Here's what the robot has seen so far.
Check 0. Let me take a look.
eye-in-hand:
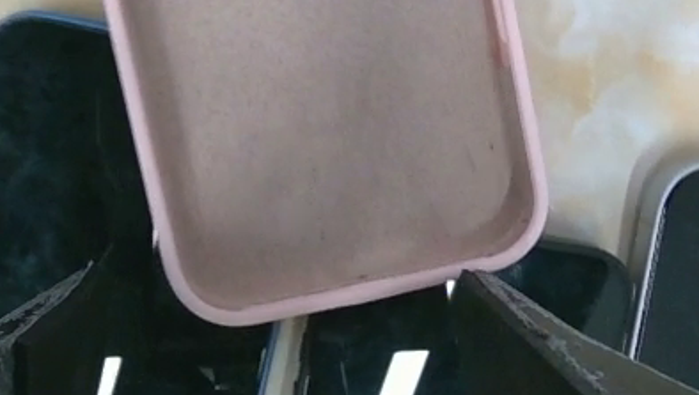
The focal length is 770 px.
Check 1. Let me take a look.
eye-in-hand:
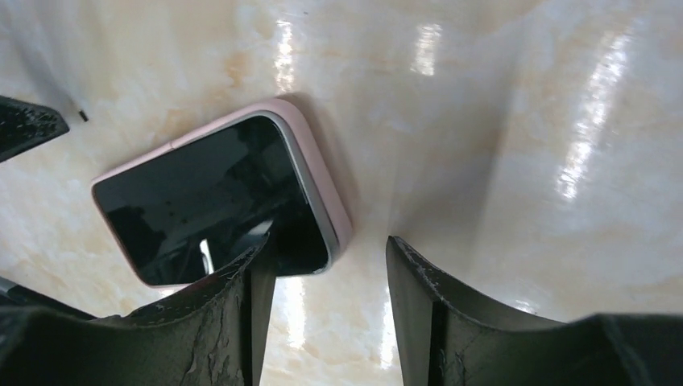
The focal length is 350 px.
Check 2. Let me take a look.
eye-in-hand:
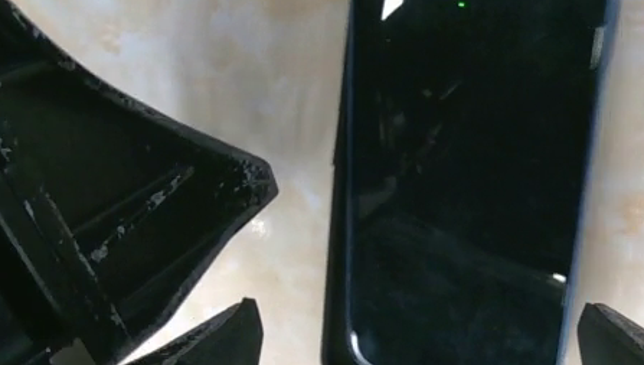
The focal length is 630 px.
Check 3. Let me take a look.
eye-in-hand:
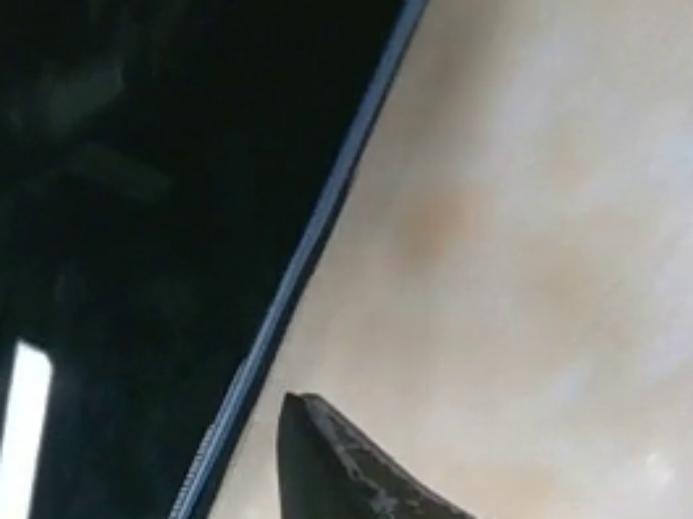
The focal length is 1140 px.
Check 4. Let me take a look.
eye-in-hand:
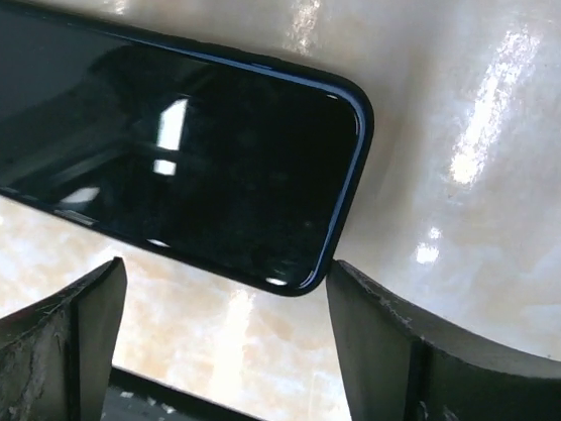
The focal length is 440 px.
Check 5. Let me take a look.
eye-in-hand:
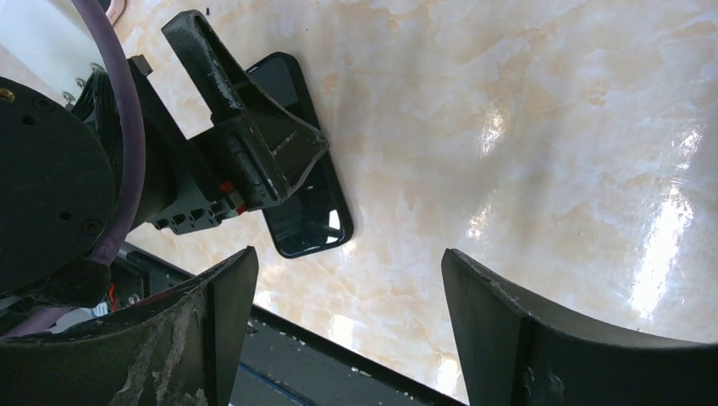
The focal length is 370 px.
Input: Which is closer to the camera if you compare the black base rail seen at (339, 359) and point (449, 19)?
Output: Point (449, 19).
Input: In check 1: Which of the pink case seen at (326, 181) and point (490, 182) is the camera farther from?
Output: The pink case seen at (326, 181).
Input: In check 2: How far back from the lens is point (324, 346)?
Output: Approx. 0.219 metres.
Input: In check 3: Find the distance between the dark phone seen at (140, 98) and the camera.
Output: Approx. 0.172 metres.
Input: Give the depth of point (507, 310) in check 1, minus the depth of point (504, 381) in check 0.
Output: -0.041 metres.
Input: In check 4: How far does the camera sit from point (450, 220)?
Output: Approx. 0.152 metres.
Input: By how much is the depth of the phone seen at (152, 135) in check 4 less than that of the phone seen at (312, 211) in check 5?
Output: 0.135 metres.
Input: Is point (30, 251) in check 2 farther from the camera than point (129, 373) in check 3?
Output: No.
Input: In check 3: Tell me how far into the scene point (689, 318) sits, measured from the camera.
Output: Approx. 0.178 metres.
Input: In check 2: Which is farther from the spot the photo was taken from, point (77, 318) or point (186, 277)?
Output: Point (186, 277).
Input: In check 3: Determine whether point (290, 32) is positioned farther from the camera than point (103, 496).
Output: No.
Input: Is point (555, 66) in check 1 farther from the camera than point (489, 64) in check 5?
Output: No.
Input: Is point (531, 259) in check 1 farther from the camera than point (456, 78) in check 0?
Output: No.
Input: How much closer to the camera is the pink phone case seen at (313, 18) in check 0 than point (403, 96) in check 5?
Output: 0.074 metres.
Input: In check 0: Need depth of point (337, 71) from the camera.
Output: Approx. 0.167 metres.
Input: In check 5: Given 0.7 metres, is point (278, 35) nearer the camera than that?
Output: Yes.
